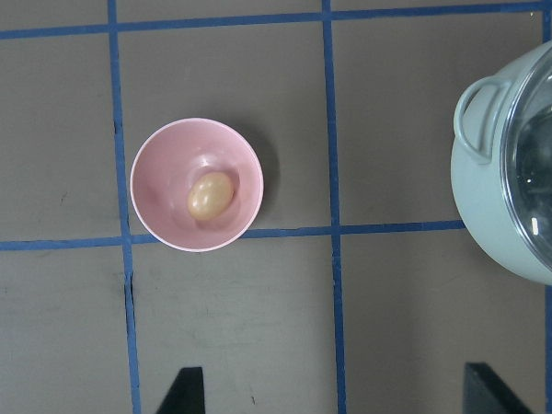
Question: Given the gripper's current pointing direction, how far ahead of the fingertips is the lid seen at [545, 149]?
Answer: 28.5cm

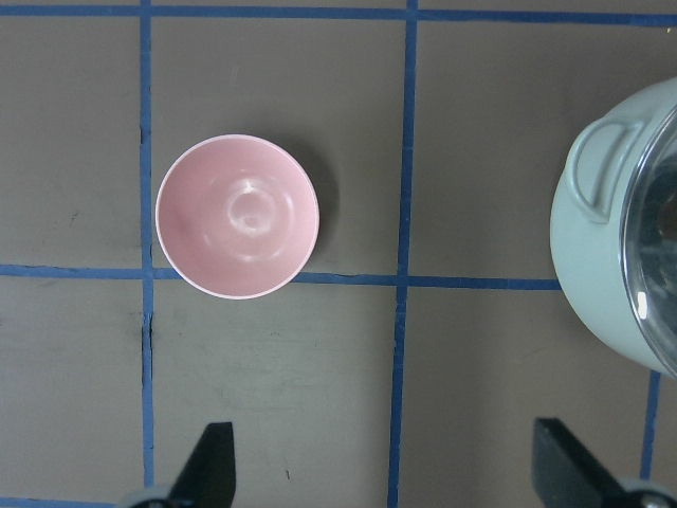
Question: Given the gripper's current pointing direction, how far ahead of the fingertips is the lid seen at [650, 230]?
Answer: 24.9cm

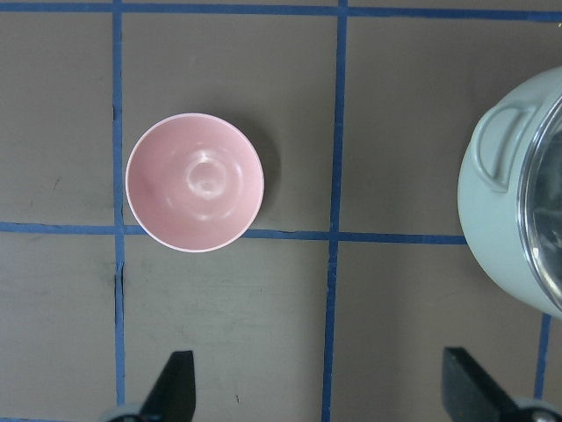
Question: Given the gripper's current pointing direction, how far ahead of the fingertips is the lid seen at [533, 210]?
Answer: 16.3cm

